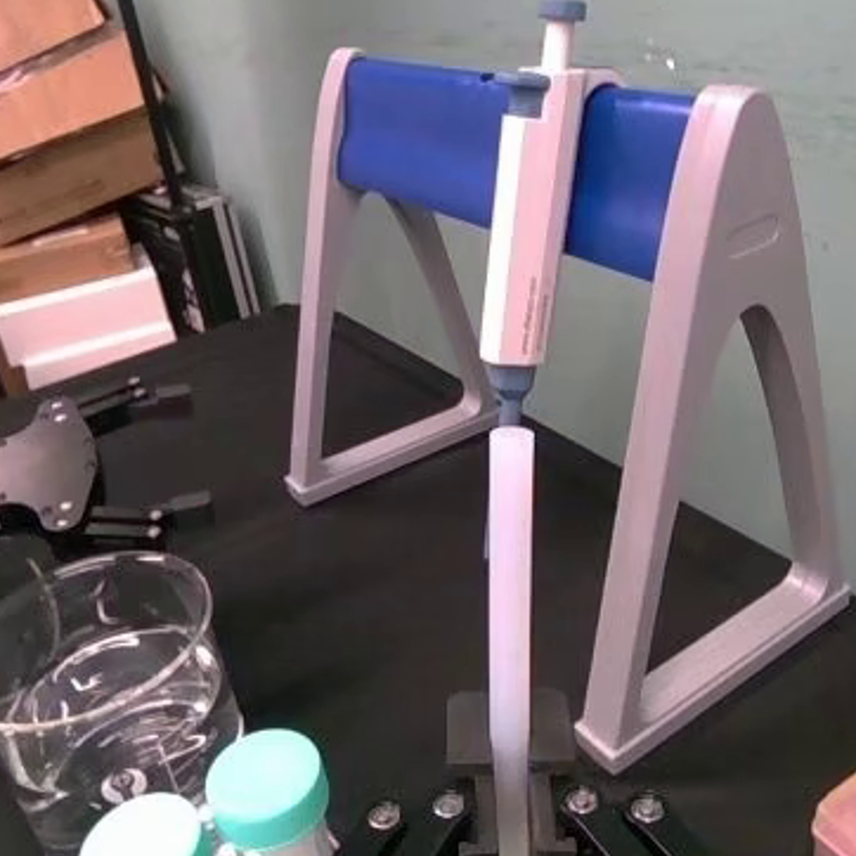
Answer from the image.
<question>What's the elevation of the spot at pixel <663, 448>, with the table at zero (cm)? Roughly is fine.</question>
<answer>15</answer>
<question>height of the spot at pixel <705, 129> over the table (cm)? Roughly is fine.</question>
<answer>26</answer>
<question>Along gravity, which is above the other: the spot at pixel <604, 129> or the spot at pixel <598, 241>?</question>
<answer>spot at pixel <604, 129></answer>
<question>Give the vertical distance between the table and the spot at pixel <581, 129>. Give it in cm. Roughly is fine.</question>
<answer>25</answer>
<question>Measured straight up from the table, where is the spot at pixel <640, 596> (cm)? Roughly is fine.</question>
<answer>9</answer>
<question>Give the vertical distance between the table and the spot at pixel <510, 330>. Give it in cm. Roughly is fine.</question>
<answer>18</answer>
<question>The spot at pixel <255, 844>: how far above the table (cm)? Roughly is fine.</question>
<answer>11</answer>
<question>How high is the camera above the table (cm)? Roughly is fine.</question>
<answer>34</answer>
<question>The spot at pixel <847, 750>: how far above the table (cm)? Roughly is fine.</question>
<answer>0</answer>
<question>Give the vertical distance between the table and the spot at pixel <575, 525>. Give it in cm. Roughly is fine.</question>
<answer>0</answer>
